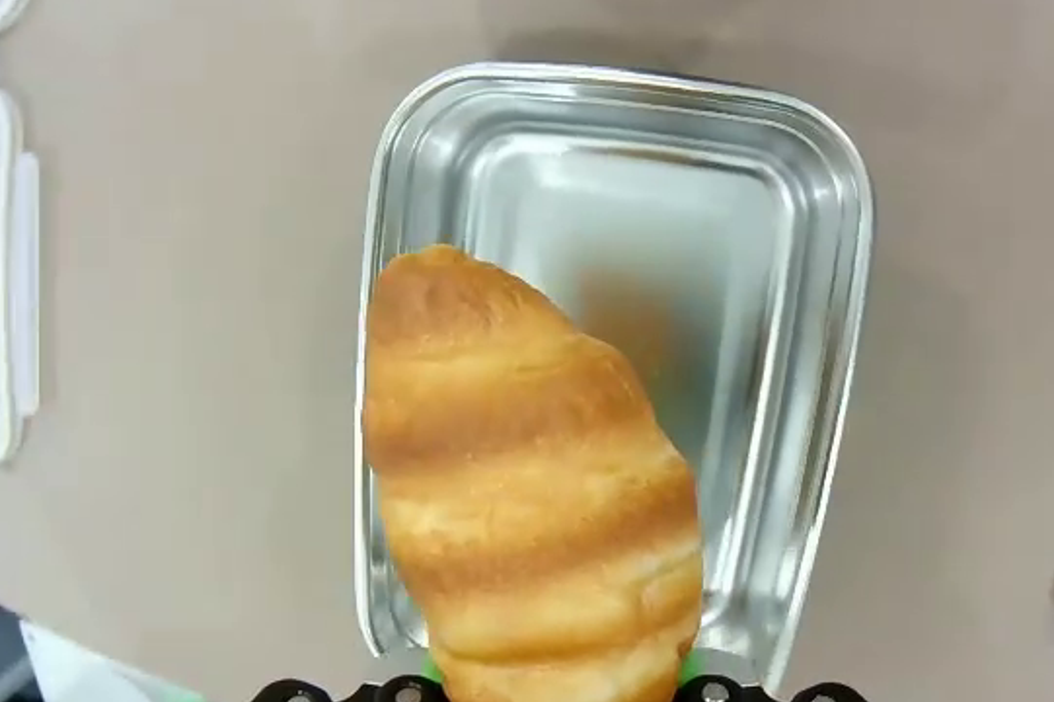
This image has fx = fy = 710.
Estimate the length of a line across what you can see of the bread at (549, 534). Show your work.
Physical span: about 4.6 cm
Edge pixels: (399, 572), (694, 498)
Span in the image = sqrt((694 - 399)^2 + (572 - 498)^2) = 304 px
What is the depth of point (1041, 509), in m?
0.223
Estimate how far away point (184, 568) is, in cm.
28.6
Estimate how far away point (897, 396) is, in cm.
22.2
